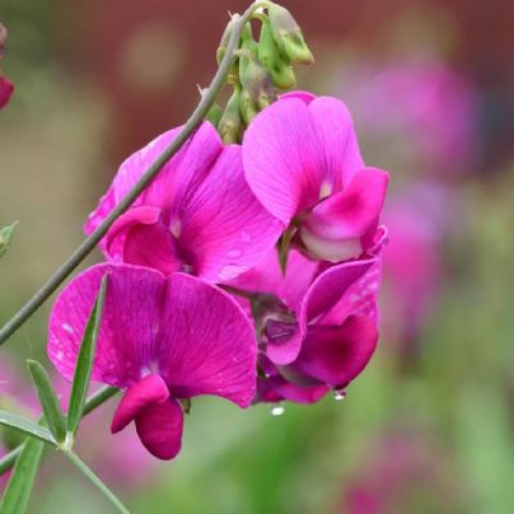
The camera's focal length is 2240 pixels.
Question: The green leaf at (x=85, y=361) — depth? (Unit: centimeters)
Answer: roughly 30.7 cm

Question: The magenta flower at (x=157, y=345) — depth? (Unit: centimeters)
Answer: roughly 31.8 cm

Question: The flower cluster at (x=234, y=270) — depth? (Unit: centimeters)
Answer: roughly 31.3 cm

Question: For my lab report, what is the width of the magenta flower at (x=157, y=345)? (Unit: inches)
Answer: roughly 1.2 in

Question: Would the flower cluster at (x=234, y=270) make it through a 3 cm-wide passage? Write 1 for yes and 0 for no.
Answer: 0

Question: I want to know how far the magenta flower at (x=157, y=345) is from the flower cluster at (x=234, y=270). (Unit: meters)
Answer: roughly 0.016 m

